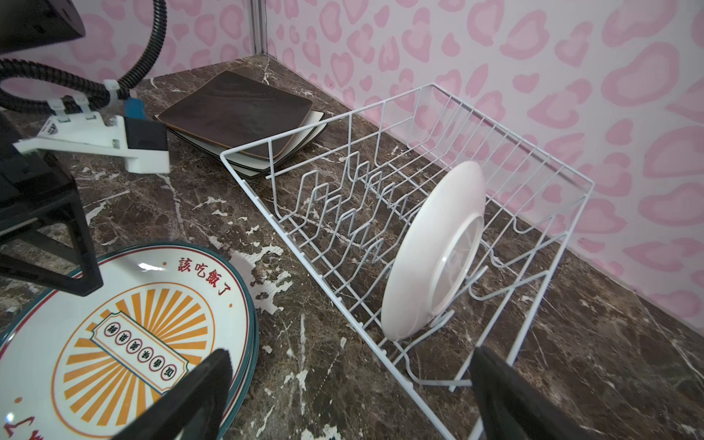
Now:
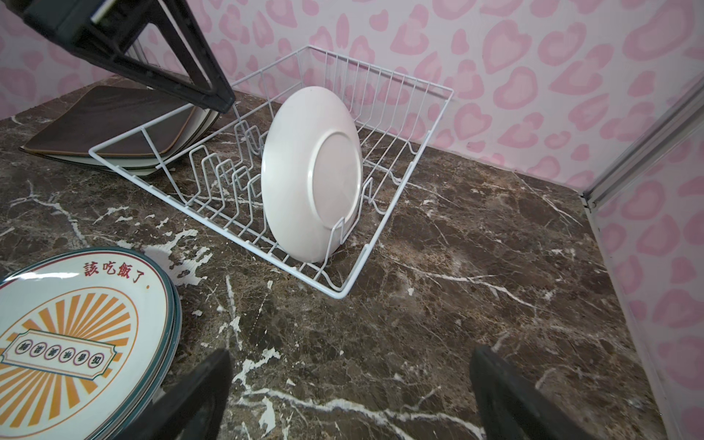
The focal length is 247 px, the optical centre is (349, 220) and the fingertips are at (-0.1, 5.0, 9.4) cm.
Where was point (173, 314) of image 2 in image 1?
[251, 349]
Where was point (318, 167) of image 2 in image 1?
[452, 252]
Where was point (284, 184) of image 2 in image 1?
[417, 264]
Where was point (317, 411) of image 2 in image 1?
out of view
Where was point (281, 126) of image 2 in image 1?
[436, 202]
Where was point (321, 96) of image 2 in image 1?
[476, 173]
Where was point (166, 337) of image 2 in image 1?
[241, 375]
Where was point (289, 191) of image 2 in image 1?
[417, 271]
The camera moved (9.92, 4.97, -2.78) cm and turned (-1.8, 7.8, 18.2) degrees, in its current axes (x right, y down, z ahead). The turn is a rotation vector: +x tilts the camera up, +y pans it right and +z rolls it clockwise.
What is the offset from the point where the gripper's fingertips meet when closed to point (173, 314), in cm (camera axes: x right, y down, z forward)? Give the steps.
In image 1: (251, 349)
Lens distortion: small
Without the rotation = (251, 349) rotated by (1.8, -7.8, -18.2) degrees = (260, 376)
Parallax in x = 260 − 173 = 87 px
Pixels from centre = 260 − 349 = -89 px
Depth = (focal length × move right − pixels from centre × move ahead) / parallax = (247 × 9.92 − (-89) × (-2.78)) / 87 = (2450.24 − 247.42) / 87 = 2202.82 / 87 = 25.3 cm
Right of the camera ≈ -18.1 cm
Down from the camera ≈ 9.1 cm
Offset = (right, down, depth) − fingertips = (-18.1, 9.1, 25.3) − (-0.1, 5.0, 9.4) = (-18.0, 4.1, 15.9) cm
Between the fingers? no
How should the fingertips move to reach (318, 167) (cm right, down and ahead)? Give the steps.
In image 1: (452, 252)
Lens distortion: small
Without the rotation = (452, 252) rotated by (1.8, -7.8, -18.2) degrees = (418, 216)
Parallax in x = 418 − 318 = 100 px
Pixels from centre = 418 − 349 = 69 px
Depth = (focal length × move right − pixels from centre × move ahead) / parallax = (247 × 9.92 − 69 × (-2.78)) / 100 = (2450.24 − (-191.82)) / 100 = 2642.06 / 100 = 26.4 cm
Right of the camera ≈ -3.3 cm
Down from the camera ≈ -5.3 cm
Offset = (right, down, depth) − fingertips = (-3.3, -5.3, 26.4) − (-0.1, 5.0, 9.4) = (-3.2, -10.3, 17.0) cm
Between the fingers? no
